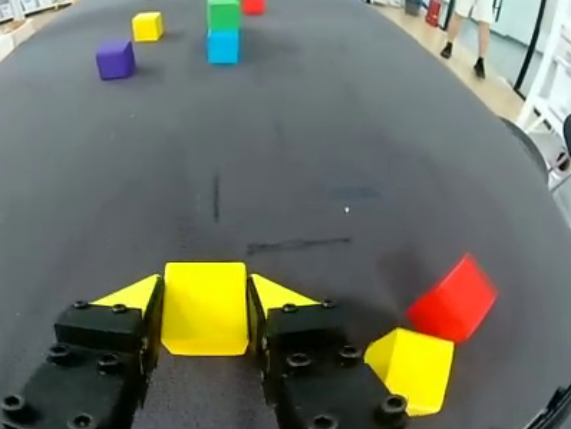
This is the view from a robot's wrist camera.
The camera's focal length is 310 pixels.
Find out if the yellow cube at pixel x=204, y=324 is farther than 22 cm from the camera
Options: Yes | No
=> No
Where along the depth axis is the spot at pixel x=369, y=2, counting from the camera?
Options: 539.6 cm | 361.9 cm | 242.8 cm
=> 361.9 cm
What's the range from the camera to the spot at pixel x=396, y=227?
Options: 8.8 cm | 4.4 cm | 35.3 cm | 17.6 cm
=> 17.6 cm
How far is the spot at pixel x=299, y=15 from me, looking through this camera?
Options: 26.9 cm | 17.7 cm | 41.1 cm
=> 41.1 cm
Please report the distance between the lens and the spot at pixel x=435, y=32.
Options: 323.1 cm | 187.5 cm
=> 323.1 cm
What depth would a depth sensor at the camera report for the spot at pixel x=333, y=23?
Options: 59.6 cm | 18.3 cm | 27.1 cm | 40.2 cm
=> 40.2 cm
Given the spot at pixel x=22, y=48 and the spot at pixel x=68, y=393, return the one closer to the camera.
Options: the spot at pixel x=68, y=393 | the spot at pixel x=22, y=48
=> the spot at pixel x=68, y=393
